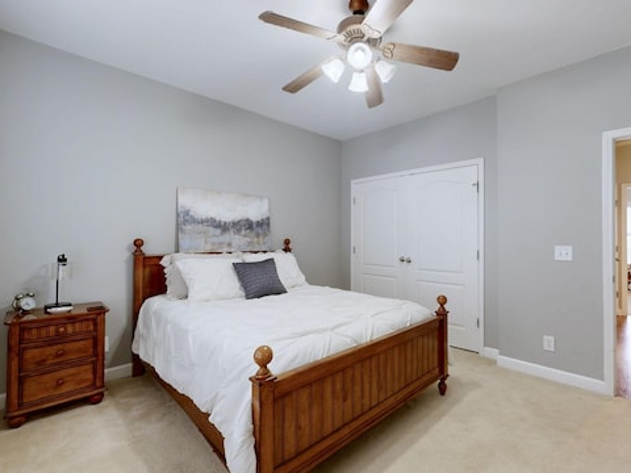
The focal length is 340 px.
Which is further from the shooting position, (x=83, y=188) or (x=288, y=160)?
(x=288, y=160)

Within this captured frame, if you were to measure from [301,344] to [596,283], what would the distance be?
2.46 metres

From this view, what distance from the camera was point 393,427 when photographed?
7.07 feet

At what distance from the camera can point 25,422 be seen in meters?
2.45

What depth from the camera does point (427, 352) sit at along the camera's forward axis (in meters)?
2.45

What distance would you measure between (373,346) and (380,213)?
2.69 m

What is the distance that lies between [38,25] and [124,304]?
220cm

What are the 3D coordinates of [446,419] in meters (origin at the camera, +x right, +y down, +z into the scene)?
(0.90, 1.25, 2.19)

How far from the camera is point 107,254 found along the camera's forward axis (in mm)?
3121

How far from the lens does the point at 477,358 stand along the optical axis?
10.9ft

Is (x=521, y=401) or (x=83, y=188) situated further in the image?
(x=83, y=188)

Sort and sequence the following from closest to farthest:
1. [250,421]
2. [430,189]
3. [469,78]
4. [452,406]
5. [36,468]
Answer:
[250,421] → [36,468] → [452,406] → [469,78] → [430,189]

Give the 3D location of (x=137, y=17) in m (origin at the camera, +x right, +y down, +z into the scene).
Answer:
(-1.18, -1.48, 2.42)

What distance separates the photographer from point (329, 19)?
226cm

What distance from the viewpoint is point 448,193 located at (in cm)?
370

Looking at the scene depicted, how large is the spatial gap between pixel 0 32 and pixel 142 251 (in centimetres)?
185

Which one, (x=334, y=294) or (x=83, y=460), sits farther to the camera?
(x=334, y=294)

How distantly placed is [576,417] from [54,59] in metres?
4.73

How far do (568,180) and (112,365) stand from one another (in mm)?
4280

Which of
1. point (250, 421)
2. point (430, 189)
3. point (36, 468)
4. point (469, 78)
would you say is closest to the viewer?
point (250, 421)

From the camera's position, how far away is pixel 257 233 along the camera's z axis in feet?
13.3

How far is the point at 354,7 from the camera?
6.61ft

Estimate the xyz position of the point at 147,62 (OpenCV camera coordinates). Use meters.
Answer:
(-1.39, -1.48, 3.02)
